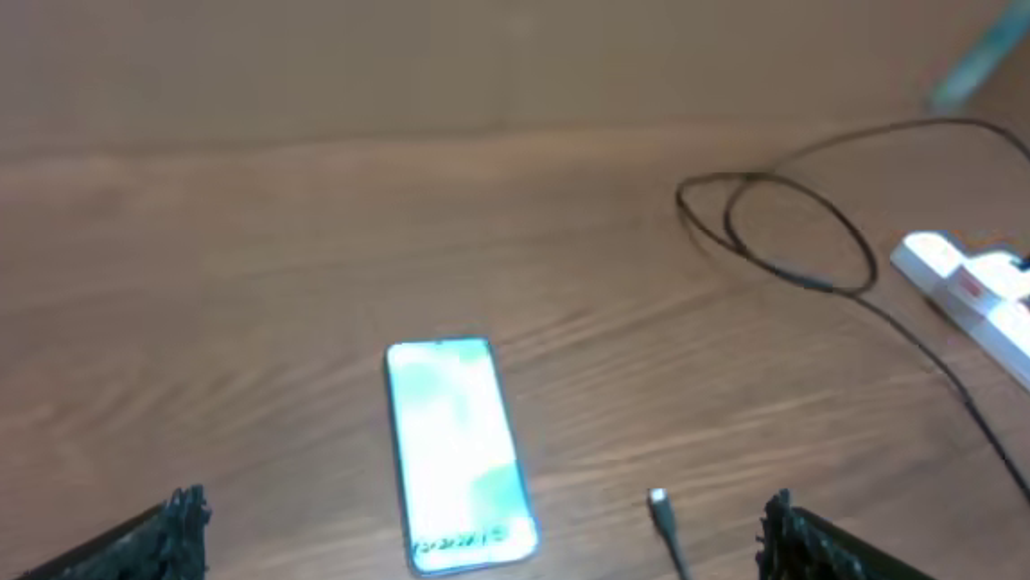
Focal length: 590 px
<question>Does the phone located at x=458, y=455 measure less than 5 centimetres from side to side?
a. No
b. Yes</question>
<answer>a</answer>
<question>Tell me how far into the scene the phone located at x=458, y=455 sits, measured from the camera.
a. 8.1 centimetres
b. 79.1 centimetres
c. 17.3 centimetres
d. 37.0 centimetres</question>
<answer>d</answer>
